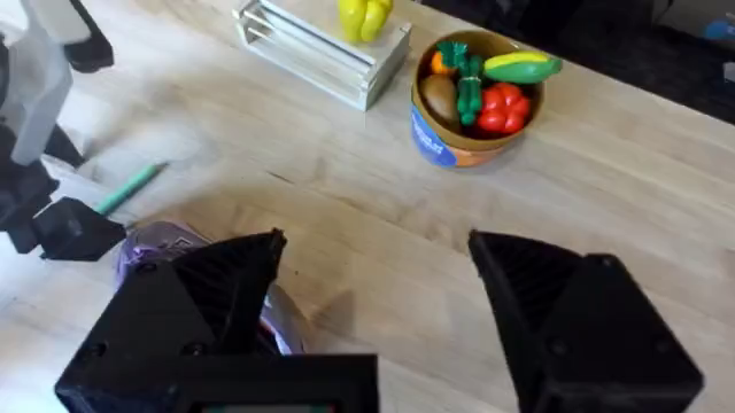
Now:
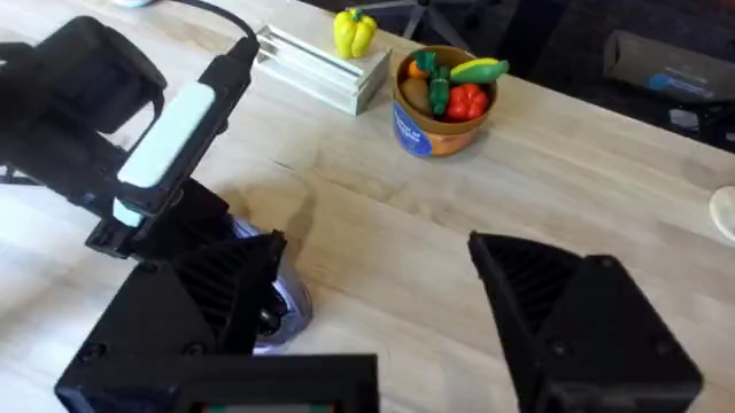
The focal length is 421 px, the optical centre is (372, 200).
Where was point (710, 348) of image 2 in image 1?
out of view
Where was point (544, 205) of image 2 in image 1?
[588, 229]
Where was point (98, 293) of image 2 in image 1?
[65, 334]
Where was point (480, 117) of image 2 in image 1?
[520, 130]
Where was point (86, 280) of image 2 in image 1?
[53, 320]
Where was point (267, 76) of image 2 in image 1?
[257, 59]
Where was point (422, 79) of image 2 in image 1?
[447, 77]
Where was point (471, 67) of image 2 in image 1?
[512, 62]
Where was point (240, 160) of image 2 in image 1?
[227, 169]
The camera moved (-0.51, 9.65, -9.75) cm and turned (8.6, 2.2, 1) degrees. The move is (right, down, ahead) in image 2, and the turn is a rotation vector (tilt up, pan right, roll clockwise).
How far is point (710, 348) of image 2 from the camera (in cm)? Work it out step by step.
Match in image 1: out of view, so can't triangulate
Estimated depth ≈ 52.0 cm
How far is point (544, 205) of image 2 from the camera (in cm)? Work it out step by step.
Match in image 1: (588, 229)
Lens distortion: small
Without the rotation = (588, 229) rotated by (-8.6, -2.2, -1) degrees = (573, 289)
Disparity in y = 289 - 205 = 84 px
Pixels from centre = 289 - 200 = 89 px
Depth = (focal length · move down - pixels from centre · move ahead) / disparity = (421 · 9.65 - 89 · (-9.75)) / 84 = (4062.65 - (-867.75)) / 84 = 4930.4 / 84 = 58.7 cm
